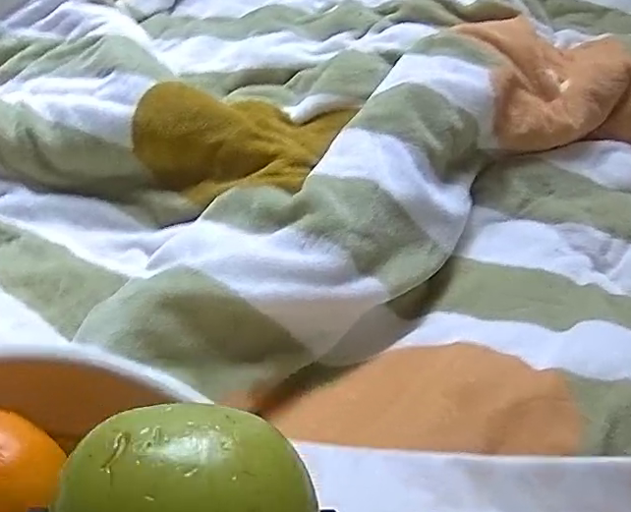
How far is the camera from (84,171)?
587 mm

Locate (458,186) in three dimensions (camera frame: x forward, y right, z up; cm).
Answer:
(58.1, 11.5, 5.7)

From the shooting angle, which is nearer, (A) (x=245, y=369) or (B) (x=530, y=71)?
(A) (x=245, y=369)

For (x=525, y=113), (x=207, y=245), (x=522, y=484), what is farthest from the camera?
(x=525, y=113)

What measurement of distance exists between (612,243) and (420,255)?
0.190 m

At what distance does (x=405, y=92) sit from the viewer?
0.594 metres

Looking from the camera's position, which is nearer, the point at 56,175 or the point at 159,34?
the point at 56,175

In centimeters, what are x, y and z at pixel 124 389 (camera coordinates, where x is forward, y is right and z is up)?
(21.6, -5.8, -4.1)

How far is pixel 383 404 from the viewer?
416 mm

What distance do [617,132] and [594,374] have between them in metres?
0.324

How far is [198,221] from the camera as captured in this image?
1.726 ft

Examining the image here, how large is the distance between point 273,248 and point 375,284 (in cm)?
6.9

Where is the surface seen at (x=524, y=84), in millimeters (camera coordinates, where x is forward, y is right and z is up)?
(653, 197, 161)

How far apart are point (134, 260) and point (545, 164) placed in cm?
36.8

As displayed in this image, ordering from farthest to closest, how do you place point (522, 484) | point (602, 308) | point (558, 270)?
point (558, 270) > point (602, 308) > point (522, 484)

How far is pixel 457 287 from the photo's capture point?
21.01 inches

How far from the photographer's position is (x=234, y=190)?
1.739 feet

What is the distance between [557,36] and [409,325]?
0.449m

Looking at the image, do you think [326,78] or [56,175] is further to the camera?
[326,78]

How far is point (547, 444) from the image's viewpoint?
0.387 metres

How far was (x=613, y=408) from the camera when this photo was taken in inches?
15.98

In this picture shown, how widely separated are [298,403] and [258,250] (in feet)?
0.321

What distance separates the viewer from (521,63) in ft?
2.191
